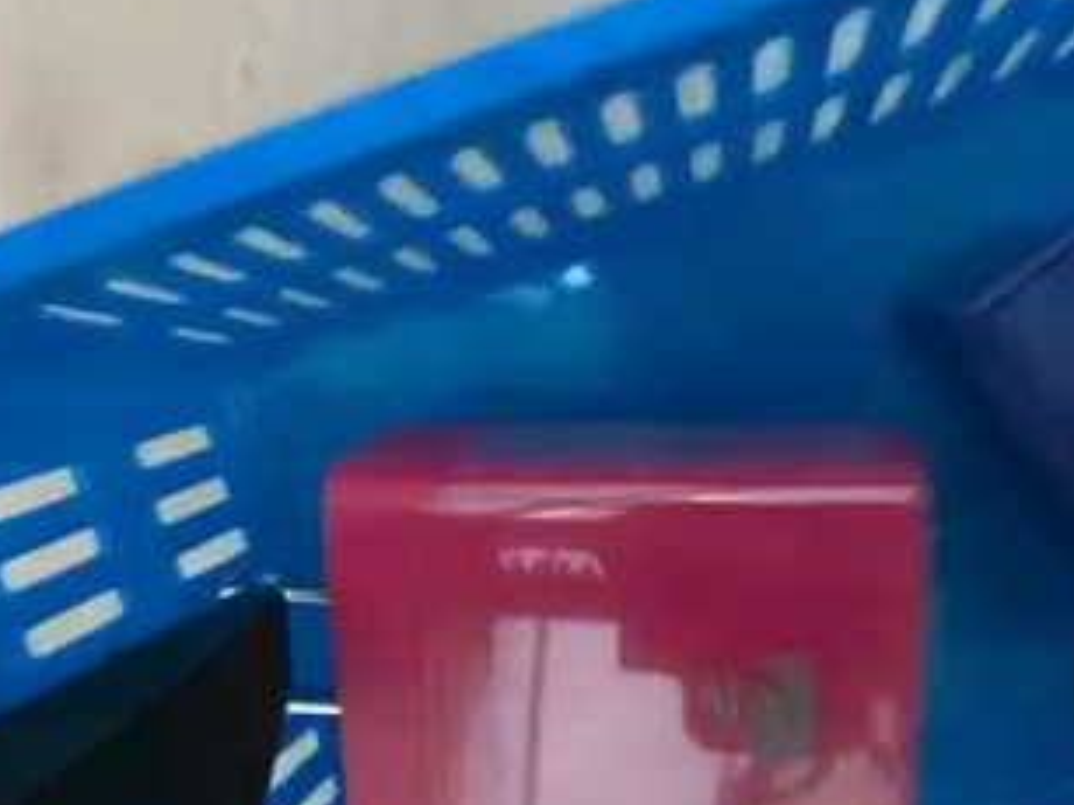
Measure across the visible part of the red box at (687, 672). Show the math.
Actual span: about 6.0 cm
Opposite edges: (337, 672), (921, 672)
Span in pixels = 921 - 337 = 584 px
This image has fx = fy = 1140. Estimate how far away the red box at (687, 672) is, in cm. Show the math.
Depth = focal length * actual span / span in pixels = 1140 * 6.0 / 584 = 11.7 cm
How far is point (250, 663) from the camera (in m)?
0.096
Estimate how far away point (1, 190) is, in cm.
16.3
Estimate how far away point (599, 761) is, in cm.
11.7
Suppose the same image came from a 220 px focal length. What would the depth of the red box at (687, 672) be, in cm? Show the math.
Depth = focal length * actual span / span in pixels = 220 * 6.0 / 584 = 2.3 cm
